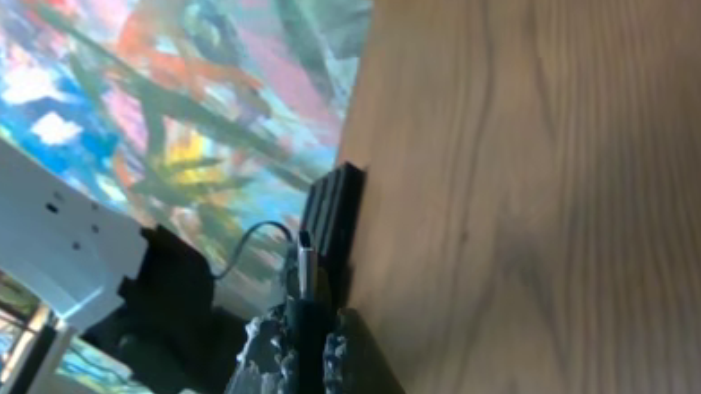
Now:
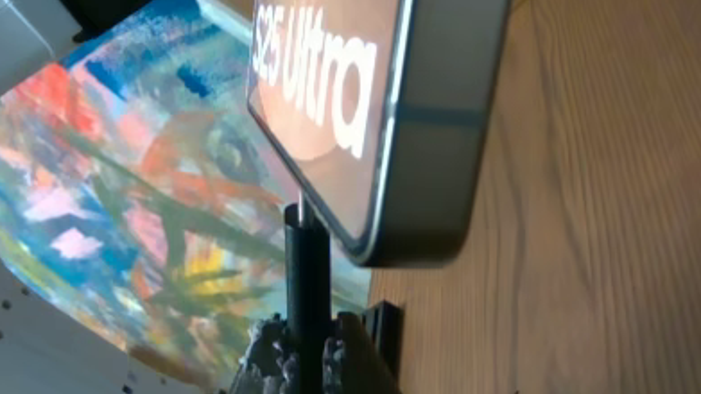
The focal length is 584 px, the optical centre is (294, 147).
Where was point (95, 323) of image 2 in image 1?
hidden
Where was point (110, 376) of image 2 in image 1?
[32, 193]
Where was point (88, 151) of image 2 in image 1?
[62, 27]
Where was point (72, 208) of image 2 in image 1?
[50, 90]
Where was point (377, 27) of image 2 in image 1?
out of view
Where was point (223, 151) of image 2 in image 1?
[201, 29]
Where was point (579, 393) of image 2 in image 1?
[528, 228]
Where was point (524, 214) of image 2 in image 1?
[495, 66]
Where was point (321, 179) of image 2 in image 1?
moved
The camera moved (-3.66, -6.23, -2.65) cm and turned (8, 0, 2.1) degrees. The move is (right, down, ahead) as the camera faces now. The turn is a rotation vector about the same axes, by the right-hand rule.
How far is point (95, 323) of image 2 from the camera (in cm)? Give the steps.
In image 1: hidden, so can't triangulate
Depth ~ 157.9 cm
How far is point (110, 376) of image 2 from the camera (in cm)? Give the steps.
In image 1: (32, 193)
Lens distortion: small
With the camera's turn undone = (32, 193) rotated by (-8, 0, -2.1) degrees = (30, 286)
Parallax in y = 286 - 376 = -90 px
Pixels from centre = 286 - 147 = 139 px
Depth = (focal length * move down - pixels from centre * move ahead) / parallax = (584 * (-6.23) - 139 * (-2.65)) / (-90) = (-3638.32 - (-368.35)) / (-90) = -3269.97 / (-90) = 36.3 cm
